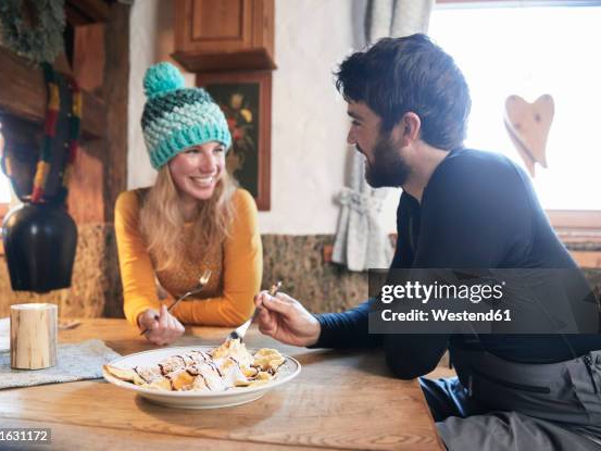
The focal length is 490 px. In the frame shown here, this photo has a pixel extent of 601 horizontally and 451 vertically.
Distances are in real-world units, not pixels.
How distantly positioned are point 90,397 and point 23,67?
5.02ft

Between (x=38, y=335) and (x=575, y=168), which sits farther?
(x=575, y=168)

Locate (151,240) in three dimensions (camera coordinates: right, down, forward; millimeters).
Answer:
(-499, 51, 1645)

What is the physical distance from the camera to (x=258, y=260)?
1.67 metres

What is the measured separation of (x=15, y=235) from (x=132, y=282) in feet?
1.69

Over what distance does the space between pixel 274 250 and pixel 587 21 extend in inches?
70.9

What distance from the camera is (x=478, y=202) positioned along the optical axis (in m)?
0.93

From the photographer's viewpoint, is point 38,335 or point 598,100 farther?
point 598,100

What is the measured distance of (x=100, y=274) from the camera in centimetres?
240

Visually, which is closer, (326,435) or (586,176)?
(326,435)

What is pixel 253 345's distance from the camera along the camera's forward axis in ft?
3.81

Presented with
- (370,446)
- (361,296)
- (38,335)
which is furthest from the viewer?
(361,296)

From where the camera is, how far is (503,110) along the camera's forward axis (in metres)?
2.16

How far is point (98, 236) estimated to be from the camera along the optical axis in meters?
2.40

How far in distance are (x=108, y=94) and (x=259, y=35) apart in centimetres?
86

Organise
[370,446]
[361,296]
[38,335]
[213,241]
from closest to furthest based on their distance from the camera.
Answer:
[370,446], [38,335], [213,241], [361,296]

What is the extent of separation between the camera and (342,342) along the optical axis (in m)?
1.11

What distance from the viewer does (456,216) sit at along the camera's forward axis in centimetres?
93

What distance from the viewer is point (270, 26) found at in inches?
84.6

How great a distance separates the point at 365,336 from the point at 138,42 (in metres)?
1.97

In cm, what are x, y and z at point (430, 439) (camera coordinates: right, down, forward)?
(17, 28, 63)

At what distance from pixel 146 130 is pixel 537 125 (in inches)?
63.8

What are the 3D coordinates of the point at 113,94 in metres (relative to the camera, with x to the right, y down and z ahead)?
(-0.92, -0.65, 2.41)
